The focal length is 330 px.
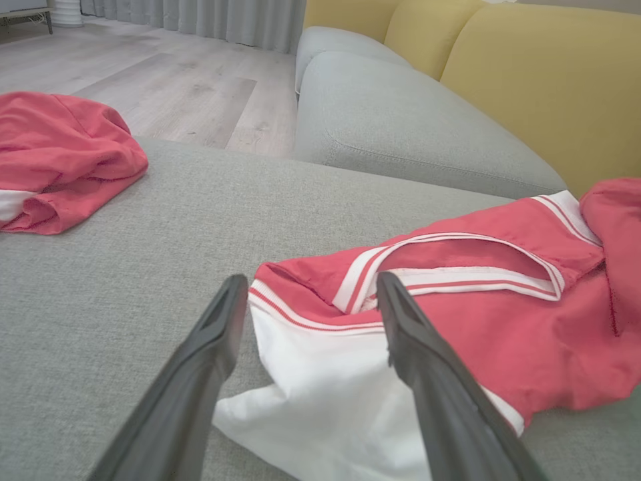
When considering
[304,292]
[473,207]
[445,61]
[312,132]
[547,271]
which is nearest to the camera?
[304,292]

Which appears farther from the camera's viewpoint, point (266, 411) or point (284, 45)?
point (284, 45)

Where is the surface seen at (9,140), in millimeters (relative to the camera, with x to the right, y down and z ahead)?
(-242, -78, 240)

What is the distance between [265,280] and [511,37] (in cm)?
129.0

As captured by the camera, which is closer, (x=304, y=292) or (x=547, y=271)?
(x=304, y=292)

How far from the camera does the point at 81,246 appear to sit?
0.214m

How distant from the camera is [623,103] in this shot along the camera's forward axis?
0.660 m

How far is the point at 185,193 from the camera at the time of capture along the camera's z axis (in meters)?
0.287

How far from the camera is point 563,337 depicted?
0.661 feet

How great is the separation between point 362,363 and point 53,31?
3291 mm

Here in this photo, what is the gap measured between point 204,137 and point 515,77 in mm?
1090

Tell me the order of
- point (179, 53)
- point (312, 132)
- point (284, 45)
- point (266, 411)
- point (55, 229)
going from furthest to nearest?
point (284, 45) → point (179, 53) → point (312, 132) → point (55, 229) → point (266, 411)

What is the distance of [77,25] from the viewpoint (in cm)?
249.3

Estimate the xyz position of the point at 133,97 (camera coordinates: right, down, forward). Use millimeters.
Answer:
(-870, -669, 1501)

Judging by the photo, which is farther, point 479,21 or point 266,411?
point 479,21

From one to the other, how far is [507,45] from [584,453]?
1.268 meters

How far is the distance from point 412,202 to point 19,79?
1954mm

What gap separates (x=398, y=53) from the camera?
6.805ft

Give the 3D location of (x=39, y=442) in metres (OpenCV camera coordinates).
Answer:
(-0.119, 0.086, 0.125)

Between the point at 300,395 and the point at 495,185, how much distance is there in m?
0.640

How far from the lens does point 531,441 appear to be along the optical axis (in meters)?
0.168

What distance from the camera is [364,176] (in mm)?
415

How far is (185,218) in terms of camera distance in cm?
25.7
